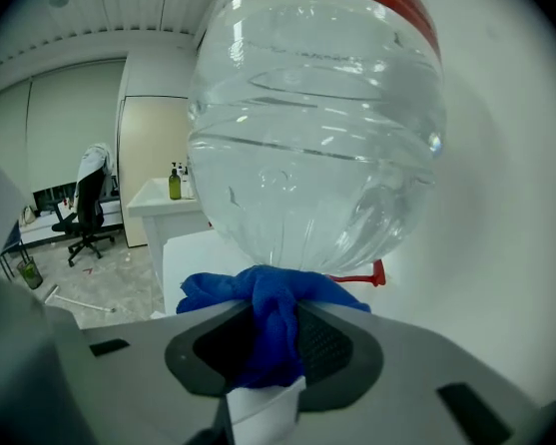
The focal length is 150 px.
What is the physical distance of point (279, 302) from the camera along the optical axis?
0.09 m

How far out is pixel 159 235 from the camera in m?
0.57

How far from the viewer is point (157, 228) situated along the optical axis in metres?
0.56

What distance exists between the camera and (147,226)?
1.719 ft

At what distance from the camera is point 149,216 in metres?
0.52

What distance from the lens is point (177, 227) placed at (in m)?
0.62

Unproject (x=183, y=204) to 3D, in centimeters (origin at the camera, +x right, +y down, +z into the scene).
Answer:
(-40.7, -8.2, 58.1)

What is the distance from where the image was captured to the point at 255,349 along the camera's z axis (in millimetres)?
83

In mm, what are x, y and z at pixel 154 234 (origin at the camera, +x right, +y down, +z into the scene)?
(-548, 51, 552)

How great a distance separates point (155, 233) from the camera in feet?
1.82

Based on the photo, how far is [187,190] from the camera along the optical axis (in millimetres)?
664

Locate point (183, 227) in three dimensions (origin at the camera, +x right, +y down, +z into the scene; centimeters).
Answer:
(-44.8, 2.3, 64.0)
